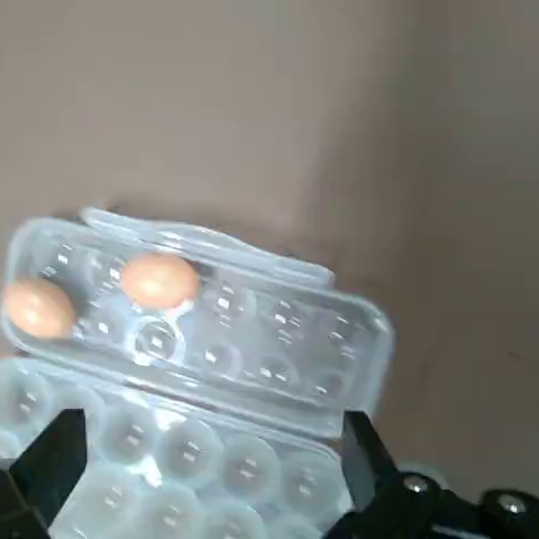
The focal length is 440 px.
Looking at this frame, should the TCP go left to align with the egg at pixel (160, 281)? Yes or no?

Yes.

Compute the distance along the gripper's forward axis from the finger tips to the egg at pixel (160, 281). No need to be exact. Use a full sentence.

The egg at pixel (160, 281) lies ahead of the gripper tips, along the gripper axis, by 17 cm.

